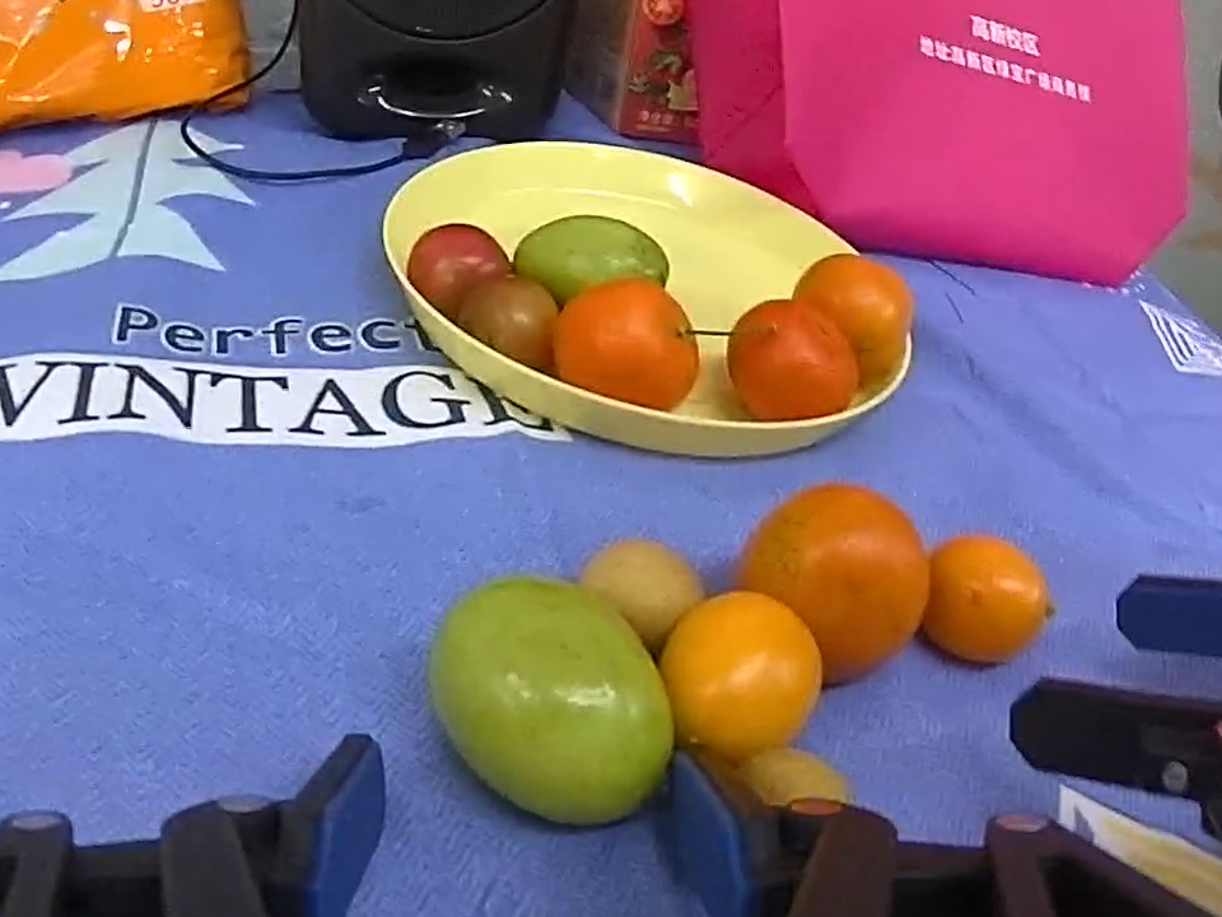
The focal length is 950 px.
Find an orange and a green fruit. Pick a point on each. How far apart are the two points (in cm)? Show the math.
Orange: pixel (836, 550), depth ~ 18.7 cm
Green fruit: pixel (546, 694), depth ~ 15.4 cm
Offset across the image ~ 6.5 cm
Depth offset = 18.7 - 15.4 = 3.3 cm
Total distance = sqrt(offset across the image**2 + depth offset**2) = sqrt(6.5**2 + 3.3**2) = 7.3 cm
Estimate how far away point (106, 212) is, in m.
0.327
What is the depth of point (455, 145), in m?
0.411
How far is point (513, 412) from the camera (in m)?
0.269
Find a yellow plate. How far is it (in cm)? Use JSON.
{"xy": [737, 246], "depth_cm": 37.1}
